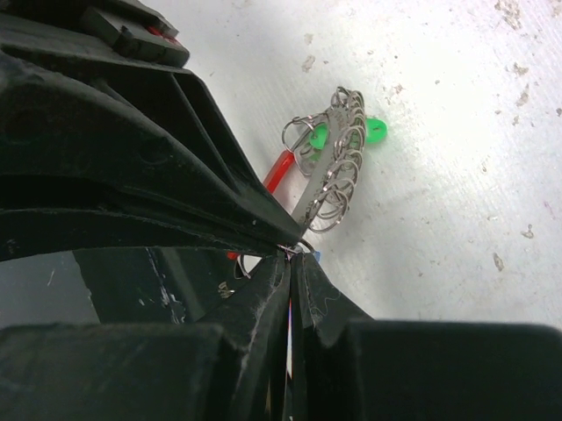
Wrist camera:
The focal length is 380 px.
Input: If I'm looking through this camera, how far away is pixel (x=350, y=99)?
(1) 12.6 cm
(2) 23.7 cm
(3) 44.5 cm
(4) 83.7 cm
Output: 2
Input: Please tell me the depth of pixel (x=466, y=315) as seen from the camera.
(1) 2.8 cm
(2) 11.3 cm
(3) 5.6 cm
(4) 22.7 cm
Output: 4
Input: how about pixel (x=177, y=289), is it farther than 60 cm from the camera
(1) No
(2) Yes
Output: 1
